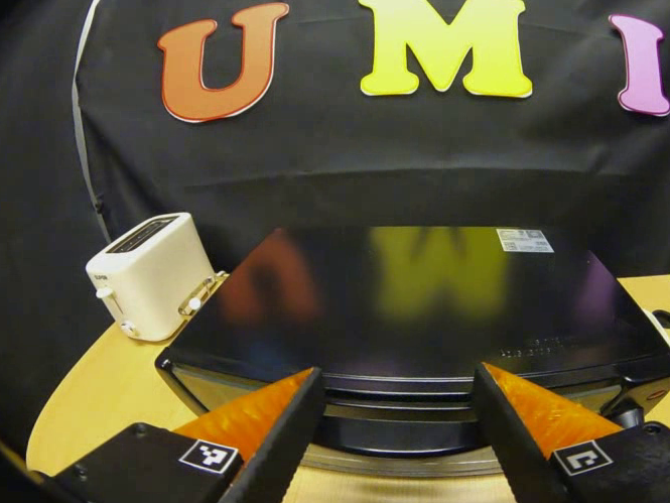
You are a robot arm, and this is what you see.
Give me the range from the camera to the point at x=507, y=106.
0.456 m
distance camera the point at x=614, y=303
0.140 m
Report the depth value at the point at x=444, y=290.
0.186 m
